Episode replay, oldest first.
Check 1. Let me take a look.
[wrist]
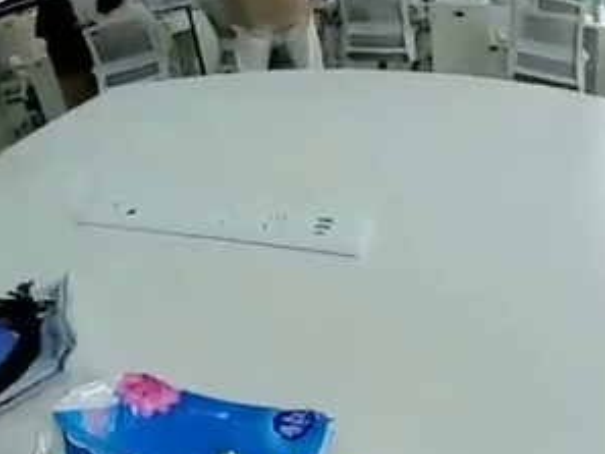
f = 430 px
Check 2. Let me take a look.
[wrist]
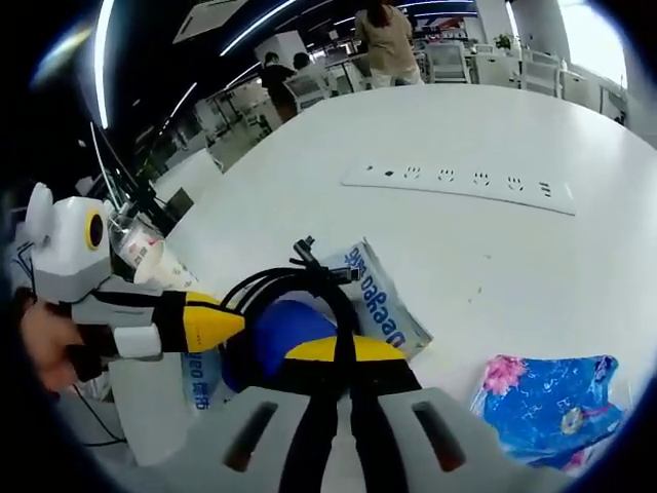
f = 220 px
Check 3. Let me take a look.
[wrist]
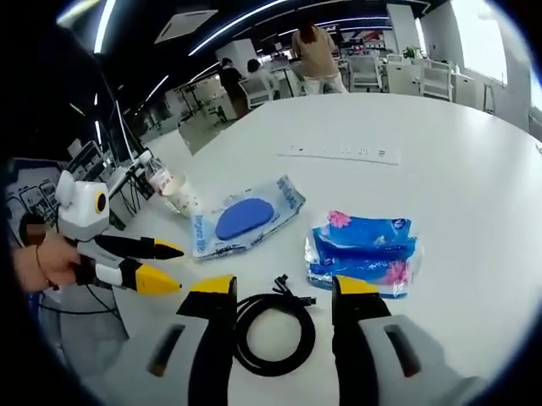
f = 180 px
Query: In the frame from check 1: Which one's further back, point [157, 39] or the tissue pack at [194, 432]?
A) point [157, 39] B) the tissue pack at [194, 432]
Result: A
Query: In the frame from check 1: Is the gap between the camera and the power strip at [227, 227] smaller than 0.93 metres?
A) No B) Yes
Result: B
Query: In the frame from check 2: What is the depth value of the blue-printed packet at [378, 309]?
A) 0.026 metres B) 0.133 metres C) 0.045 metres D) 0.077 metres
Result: B
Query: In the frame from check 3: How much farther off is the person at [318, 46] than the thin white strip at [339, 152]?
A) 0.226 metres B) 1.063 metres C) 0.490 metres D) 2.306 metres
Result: B
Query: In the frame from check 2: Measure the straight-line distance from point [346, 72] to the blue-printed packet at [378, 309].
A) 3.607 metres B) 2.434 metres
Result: A
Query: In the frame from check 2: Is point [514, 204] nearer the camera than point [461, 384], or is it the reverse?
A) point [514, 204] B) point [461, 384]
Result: B
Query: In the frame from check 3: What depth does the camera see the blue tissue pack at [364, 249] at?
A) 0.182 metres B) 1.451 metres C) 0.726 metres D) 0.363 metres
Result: A
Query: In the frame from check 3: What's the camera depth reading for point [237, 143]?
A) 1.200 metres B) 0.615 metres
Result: B
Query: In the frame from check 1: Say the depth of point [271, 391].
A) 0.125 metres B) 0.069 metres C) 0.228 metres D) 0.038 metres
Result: C
